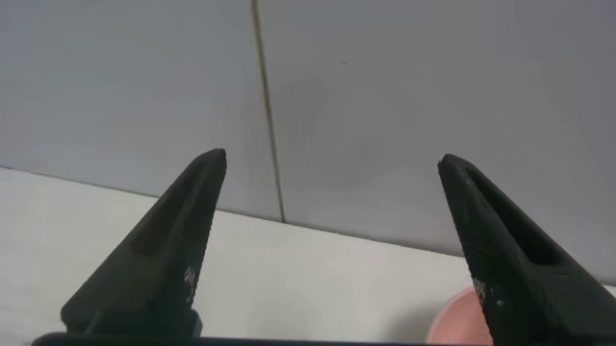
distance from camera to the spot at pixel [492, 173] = 24.8 centimeters.
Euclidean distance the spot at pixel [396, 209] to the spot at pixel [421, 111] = 11.6 centimeters.
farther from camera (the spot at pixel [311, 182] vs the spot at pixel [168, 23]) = The spot at pixel [311, 182].
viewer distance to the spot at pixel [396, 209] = 30.7 centimeters.
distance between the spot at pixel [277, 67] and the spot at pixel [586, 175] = 24.1 centimeters.
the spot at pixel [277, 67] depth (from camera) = 22.1 centimeters.
